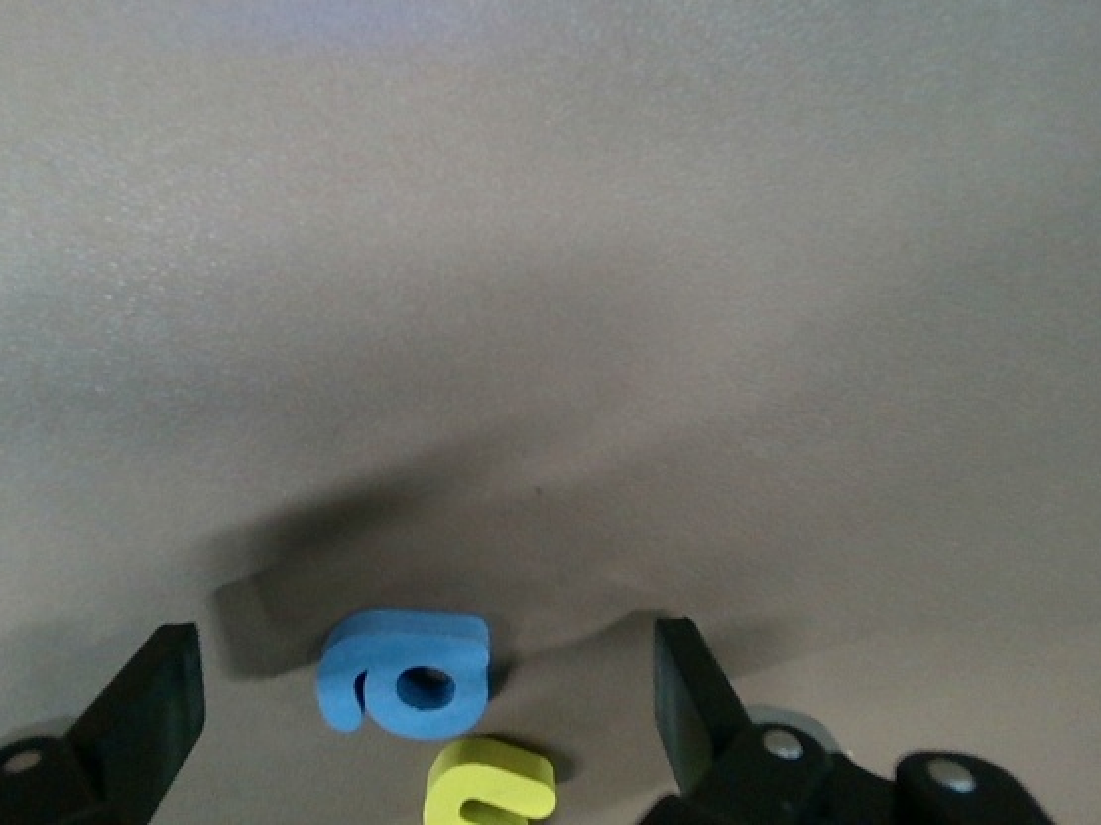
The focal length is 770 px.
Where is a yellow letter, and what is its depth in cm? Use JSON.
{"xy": [489, 784], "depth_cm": 15.0}
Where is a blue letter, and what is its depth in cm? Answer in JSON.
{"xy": [407, 673], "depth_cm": 15.0}
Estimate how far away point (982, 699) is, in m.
0.150
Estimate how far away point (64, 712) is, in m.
0.160
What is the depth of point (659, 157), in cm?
12.8
